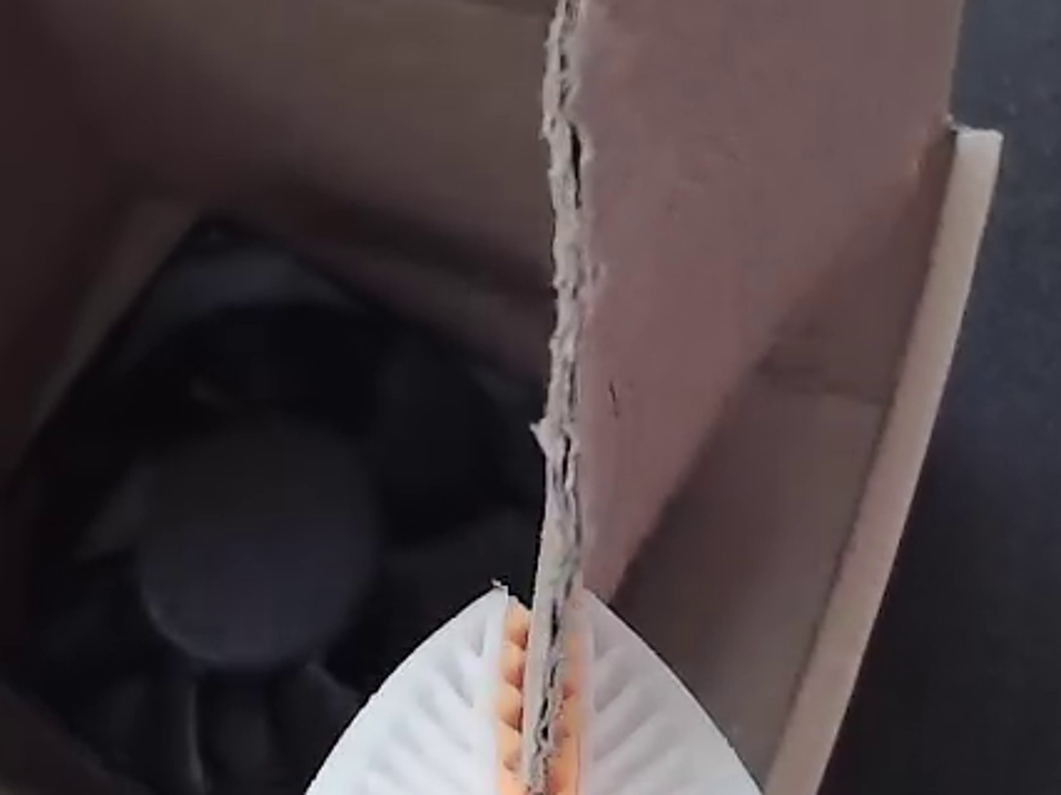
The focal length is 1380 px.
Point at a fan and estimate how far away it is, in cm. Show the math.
Location: (257, 556)
Opposite edges: (100, 751), (419, 330)
Span in the image = √((419 - 100)² + (751 - 330)²) = 528 px
Real span ≈ 9.9 cm
Distance from the camera = focal length · real span / span in the image = 1380 · 9.9 / 528 = 25.9 cm
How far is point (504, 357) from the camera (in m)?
0.26
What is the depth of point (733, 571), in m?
0.24
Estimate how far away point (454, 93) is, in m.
0.21
